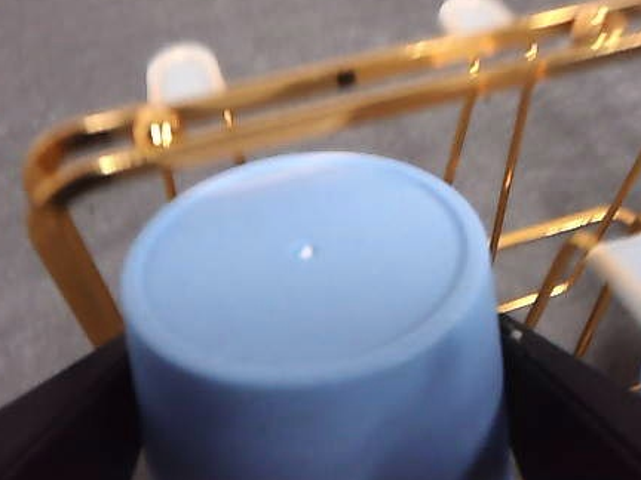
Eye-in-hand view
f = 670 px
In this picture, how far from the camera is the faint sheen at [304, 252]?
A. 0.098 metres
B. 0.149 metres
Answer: A
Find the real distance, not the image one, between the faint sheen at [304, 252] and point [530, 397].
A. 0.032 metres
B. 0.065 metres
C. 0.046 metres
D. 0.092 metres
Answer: C
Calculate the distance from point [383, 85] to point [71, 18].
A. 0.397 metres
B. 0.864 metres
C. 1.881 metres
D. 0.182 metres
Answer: A
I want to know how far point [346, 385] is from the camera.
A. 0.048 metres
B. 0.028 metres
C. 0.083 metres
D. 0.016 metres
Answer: C
